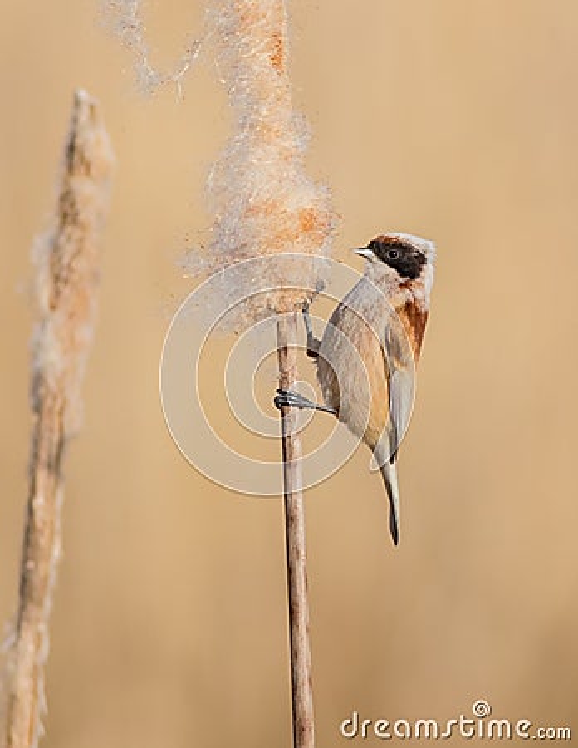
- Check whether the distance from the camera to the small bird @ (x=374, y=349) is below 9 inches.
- no
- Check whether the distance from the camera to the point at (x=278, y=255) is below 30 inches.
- yes
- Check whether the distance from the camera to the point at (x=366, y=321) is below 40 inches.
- yes
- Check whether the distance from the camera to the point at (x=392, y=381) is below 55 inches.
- yes
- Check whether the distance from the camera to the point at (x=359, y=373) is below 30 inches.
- yes
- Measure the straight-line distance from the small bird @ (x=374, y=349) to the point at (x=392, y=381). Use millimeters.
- 13 millimeters
